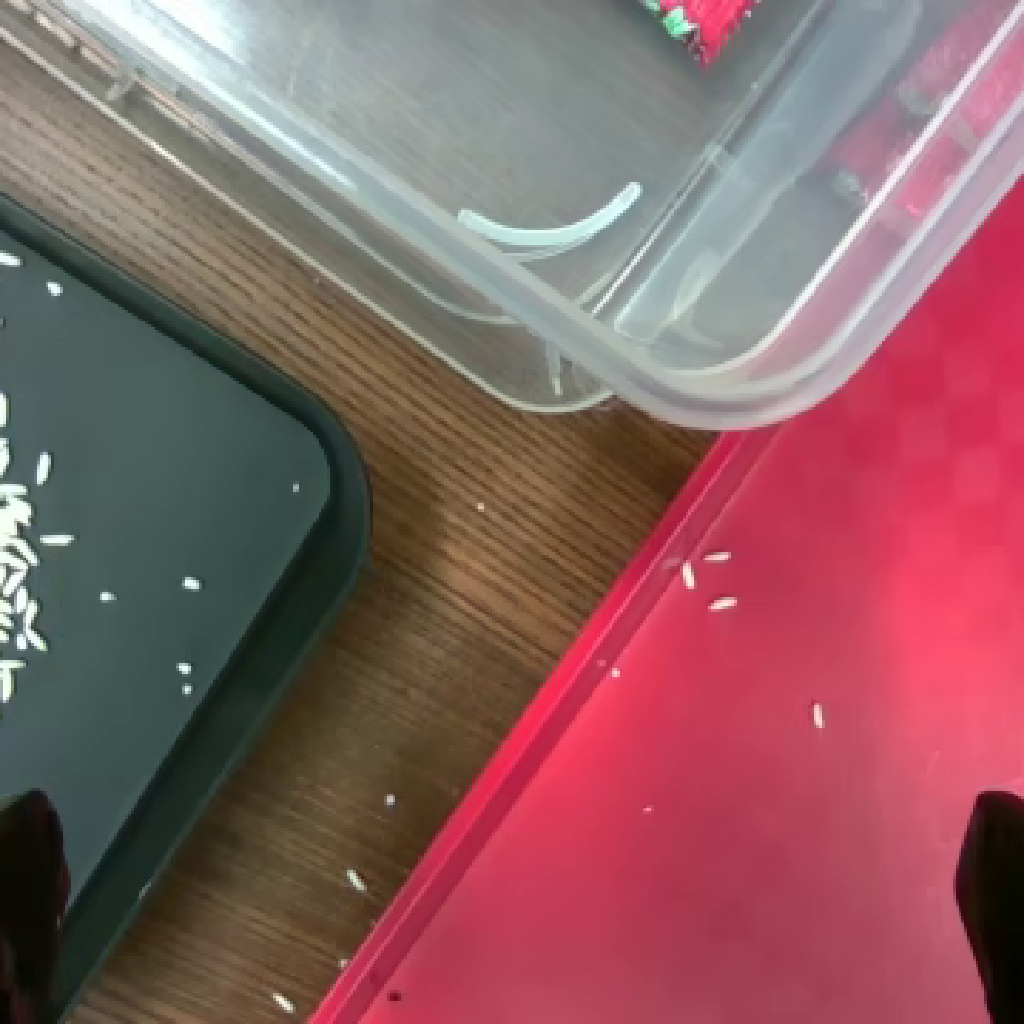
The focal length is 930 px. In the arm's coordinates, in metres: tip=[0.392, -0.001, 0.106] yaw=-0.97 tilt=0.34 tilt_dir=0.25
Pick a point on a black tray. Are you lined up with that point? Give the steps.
Black tray: pixel (206, 487)
Going straight down, the gripper lands at: (453, 591)
Error right in the image ~ -0.053 m
Error up in the image ~ 0.024 m
Image right, in the arm's axes = (cos(yaw), sin(yaw)) = (cos(-0.97), sin(-0.97)) = (0.565, -0.825)
Image up, in the arm's axes = (-sin(yaw), cos(yaw)) = (0.825, 0.565)
Move = error right * image right + error up * image up = -0.053 * (0.565, -0.825) + 0.024 * (0.825, 0.565) = (-0.010, 0.057) m
Target = tip + move = (0.392, -0.001) + (-0.010, 0.057) = (0.382, 0.056) m
Distance to move = sqrt((-0.010)**2 + 0.057**2) = 0.058 m
Lined up (within 0.02 m)? 0.058 >= 0.02, so no
